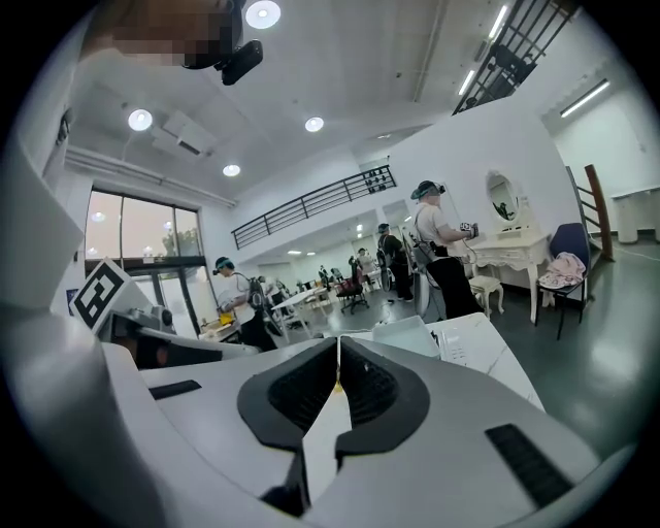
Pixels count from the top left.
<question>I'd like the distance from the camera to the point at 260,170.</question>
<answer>4.66 meters</answer>
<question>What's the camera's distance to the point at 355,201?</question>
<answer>4.49 meters</answer>
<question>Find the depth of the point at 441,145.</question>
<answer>1.85 meters</answer>
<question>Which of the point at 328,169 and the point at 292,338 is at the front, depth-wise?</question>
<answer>the point at 292,338</answer>
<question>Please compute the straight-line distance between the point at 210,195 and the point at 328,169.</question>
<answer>4.13 meters</answer>
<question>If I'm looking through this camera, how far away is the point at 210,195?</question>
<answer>4.25 meters</answer>
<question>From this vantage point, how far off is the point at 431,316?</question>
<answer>1.96 meters</answer>
